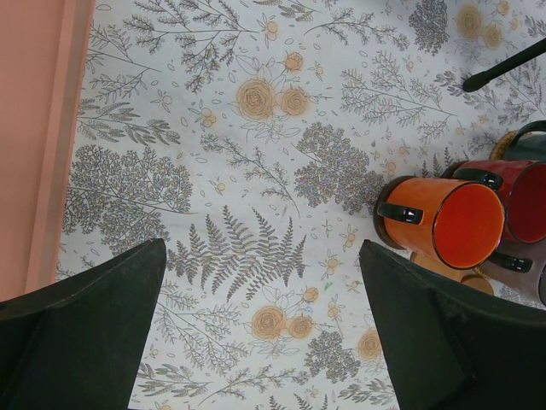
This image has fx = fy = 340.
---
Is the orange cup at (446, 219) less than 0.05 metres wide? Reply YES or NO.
NO
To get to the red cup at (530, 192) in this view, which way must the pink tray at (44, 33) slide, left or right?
right
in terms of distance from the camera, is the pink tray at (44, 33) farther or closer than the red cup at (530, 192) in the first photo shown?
closer
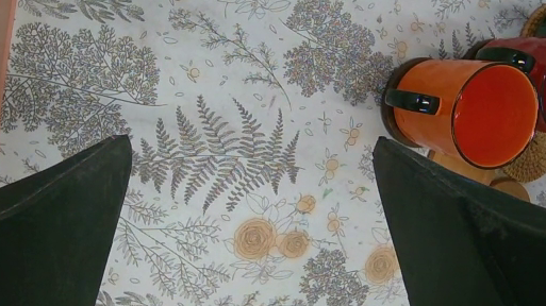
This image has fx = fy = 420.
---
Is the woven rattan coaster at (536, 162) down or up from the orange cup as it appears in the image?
down
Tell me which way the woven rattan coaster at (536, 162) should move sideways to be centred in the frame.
left
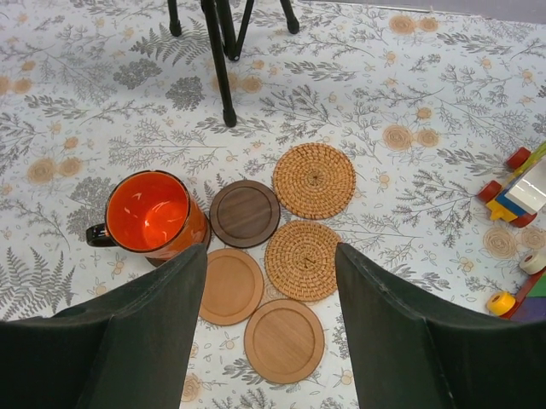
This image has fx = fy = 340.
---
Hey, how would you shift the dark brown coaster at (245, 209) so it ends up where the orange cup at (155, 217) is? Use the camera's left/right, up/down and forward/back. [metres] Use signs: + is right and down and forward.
[-0.110, 0.010, -0.016]
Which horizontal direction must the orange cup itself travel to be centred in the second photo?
left
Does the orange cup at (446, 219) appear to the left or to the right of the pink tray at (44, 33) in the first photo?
right
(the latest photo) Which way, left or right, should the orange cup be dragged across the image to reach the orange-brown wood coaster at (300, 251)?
right
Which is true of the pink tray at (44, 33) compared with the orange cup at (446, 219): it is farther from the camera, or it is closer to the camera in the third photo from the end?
closer
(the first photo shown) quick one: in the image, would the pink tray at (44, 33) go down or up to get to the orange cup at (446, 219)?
down
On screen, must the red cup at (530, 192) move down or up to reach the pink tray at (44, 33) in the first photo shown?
up
